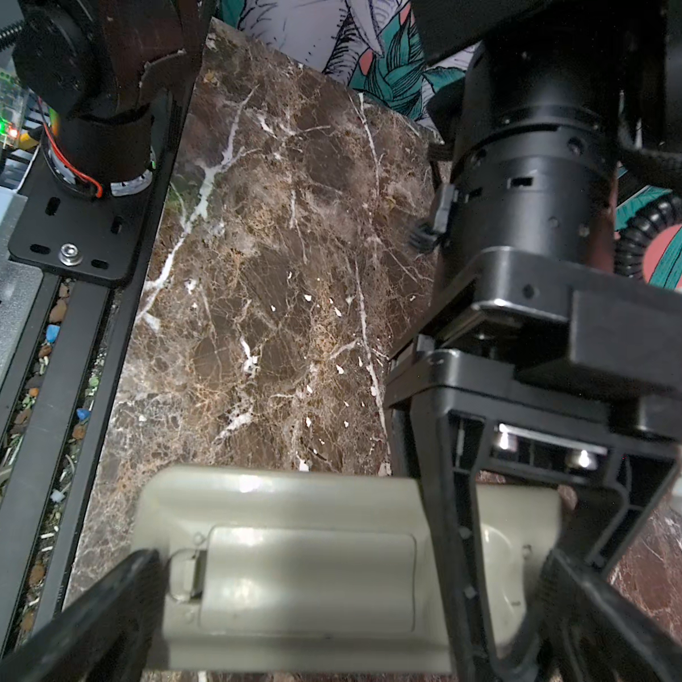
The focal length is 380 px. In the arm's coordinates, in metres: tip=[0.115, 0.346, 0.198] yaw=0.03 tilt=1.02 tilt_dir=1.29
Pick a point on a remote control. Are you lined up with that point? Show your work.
Remote control: pixel (279, 502)
Spot straight below the gripper: (330, 572)
Gap right in the picture ~ -0.014 m
Gap up in the picture ~ 0.015 m
Picture right, in the arm's axes = (cos(yaw), sin(yaw)) = (cos(0.03), sin(0.03)) = (1.000, 0.030)
Picture up, in the arm's axes = (-sin(yaw), cos(yaw)) = (-0.030, 1.000)
Move = gap right * picture right + gap up * picture up = -0.014 * (1.000, 0.030) + 0.015 * (-0.030, 1.000) = (-0.014, 0.015) m
New position = tip + move = (0.115, 0.346) + (-0.014, 0.015) = (0.101, 0.361) m
Distance to move = sqrt((-0.014)**2 + 0.015**2) = 0.021 m
Lined up (within 0.02 m)? 0.021 >= 0.02, so no
